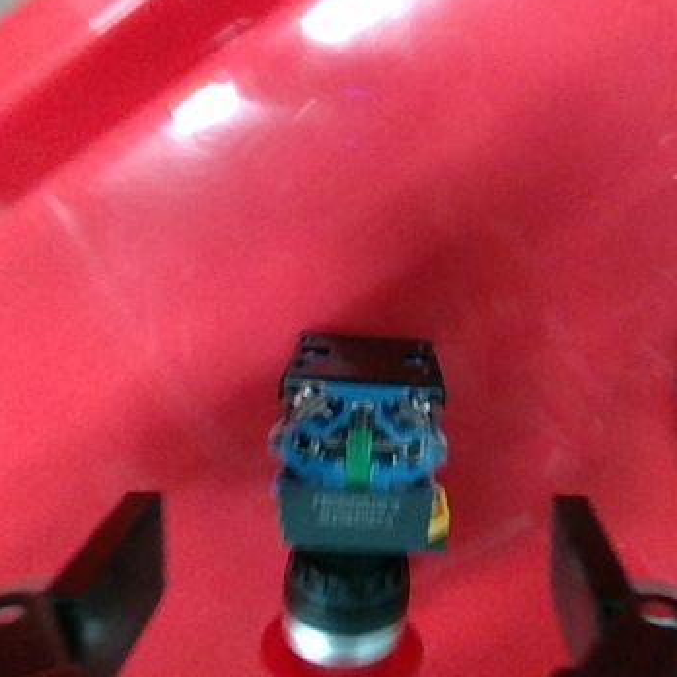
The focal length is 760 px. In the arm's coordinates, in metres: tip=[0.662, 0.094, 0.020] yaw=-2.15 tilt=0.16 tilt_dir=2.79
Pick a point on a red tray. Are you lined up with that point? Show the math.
Red tray: pixel (557, 51)
Where the gripper would land: (359, 519)
Error right in the image ≈ 0.047 m
Error up in the image ≈ 0.099 m
Image right, in the arm's axes = (cos(yaw), sin(yaw)) = (cos(-2.15), sin(-2.15)) = (-0.547, -0.837)
Image up, in the arm's axes = (-sin(yaw), cos(yaw)) = (0.837, -0.547)
Move = error right · image right + error up · image up = 0.047 · (-0.547, -0.837) + 0.099 · (0.837, -0.547) = (0.057, -0.093) m
New position = tip + move = (0.662, 0.094) + (0.057, -0.093) = (0.719, 0.001) m
Length of the move = √(0.057² + (-0.093)²) = 0.109 m
Lined up (within 0.02 m)? 0.109 ≥ 0.02, so no
